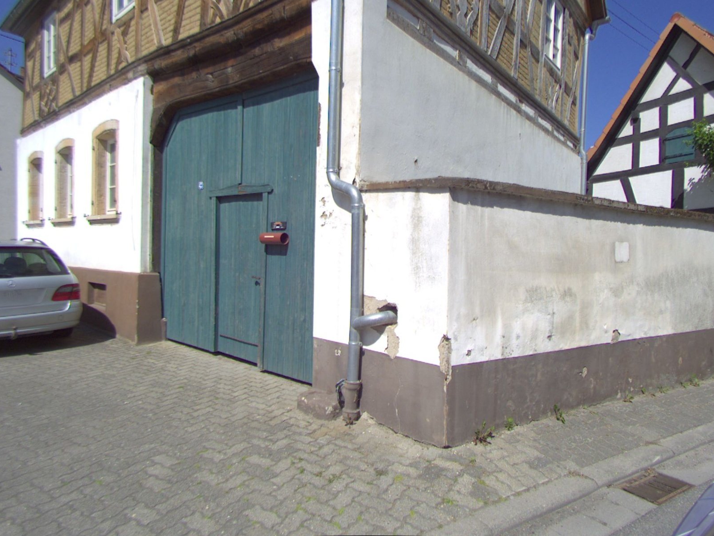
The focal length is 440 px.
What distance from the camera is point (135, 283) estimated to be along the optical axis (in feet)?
21.8

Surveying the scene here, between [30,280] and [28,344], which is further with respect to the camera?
[28,344]

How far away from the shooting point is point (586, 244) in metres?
4.08

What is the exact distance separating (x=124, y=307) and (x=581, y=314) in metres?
6.28

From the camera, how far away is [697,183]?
8644mm

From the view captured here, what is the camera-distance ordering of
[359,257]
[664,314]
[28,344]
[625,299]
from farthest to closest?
1. [28,344]
2. [664,314]
3. [625,299]
4. [359,257]

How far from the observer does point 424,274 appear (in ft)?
11.2

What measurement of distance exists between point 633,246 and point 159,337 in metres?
6.33

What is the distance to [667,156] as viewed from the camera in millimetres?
9147

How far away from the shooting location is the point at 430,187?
3392 millimetres

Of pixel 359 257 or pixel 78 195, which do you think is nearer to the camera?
pixel 359 257

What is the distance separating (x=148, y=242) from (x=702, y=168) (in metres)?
10.3

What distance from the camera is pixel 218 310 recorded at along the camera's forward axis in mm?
6000

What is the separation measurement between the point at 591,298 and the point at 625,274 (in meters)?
0.61

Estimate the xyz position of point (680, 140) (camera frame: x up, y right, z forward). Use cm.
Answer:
(250, 660, 879)

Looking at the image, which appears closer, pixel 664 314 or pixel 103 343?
pixel 664 314

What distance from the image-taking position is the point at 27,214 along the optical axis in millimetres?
10686

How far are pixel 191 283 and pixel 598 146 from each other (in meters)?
8.30

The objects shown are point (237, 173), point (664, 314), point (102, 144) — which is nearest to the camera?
point (664, 314)

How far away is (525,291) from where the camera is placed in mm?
3660

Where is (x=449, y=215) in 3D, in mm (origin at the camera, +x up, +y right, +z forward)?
(376, 695, 3285)

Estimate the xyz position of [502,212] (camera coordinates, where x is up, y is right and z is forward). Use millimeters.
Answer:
(432, 1190, 3567)

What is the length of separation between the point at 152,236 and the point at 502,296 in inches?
211
